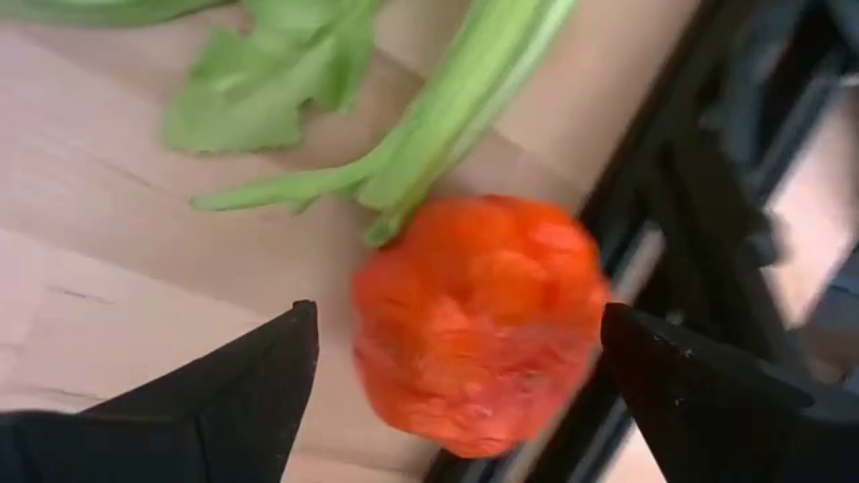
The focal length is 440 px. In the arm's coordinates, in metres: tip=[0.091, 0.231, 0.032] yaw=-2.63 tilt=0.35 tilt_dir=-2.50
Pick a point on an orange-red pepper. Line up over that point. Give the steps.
Orange-red pepper: at (473, 322)
Going straight down, the gripper lands at: (462, 310)
Offset right in the image ≈ 0.003 m
Offset up in the image ≈ -0.004 m
Image right, in the arm's axes = (cos(yaw), sin(yaw)) = (cos(-2.63), sin(-2.63)) = (-0.872, -0.490)
Image up, in the arm's axes = (-sin(yaw), cos(yaw)) = (0.490, -0.872)
Move = offset right * image right + offset up * image up = 0.003 * (-0.872, -0.490) + (-0.004) * (0.490, -0.872) = (-0.005, 0.002) m
Goal = tip + move = (0.091, 0.231) + (-0.005, 0.002) = (0.086, 0.233) m
Length of the move = sqrt((-0.005)^2 + 0.002^2) = 0.005 m
Lined up to begin with (within 0.02 m)? 0.005 < 0.02, so yes
